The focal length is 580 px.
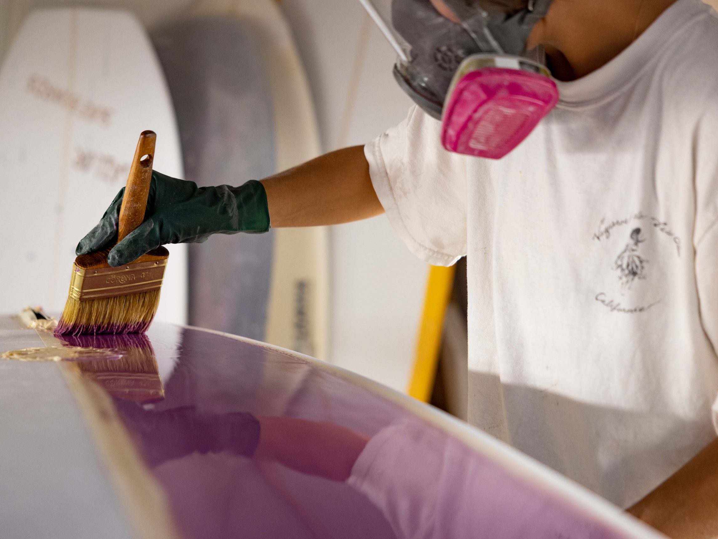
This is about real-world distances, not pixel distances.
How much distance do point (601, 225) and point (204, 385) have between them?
2.01 ft

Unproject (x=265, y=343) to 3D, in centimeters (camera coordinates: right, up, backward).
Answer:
(-16, -13, -100)

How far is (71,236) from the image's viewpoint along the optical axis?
2679 millimetres

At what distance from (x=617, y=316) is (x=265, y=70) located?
2415mm

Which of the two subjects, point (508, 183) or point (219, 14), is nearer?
point (508, 183)

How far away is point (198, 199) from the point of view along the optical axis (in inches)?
40.4

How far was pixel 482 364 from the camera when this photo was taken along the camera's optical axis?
1.09 metres

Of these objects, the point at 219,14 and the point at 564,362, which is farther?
the point at 219,14

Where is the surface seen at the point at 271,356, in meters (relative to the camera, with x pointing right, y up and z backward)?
(-0.13, -0.13, -0.89)

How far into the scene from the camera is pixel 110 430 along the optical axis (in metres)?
0.52

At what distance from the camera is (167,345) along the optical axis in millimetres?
921

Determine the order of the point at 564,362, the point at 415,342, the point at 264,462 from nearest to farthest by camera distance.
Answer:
the point at 264,462, the point at 564,362, the point at 415,342

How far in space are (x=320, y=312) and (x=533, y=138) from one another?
78.8 inches

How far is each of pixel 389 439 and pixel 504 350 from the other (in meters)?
0.48

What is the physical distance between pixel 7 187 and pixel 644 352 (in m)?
2.73

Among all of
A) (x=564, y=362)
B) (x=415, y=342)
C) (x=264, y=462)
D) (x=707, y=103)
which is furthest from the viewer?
(x=415, y=342)

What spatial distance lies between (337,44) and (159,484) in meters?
2.74

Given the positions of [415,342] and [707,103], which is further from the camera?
[415,342]

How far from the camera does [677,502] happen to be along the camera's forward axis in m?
0.69

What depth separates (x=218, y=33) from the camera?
2.90 meters

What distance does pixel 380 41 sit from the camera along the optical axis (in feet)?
8.83

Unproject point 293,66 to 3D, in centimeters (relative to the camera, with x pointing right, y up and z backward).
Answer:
(-32, 100, -288)

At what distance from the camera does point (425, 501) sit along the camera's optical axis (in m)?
0.48
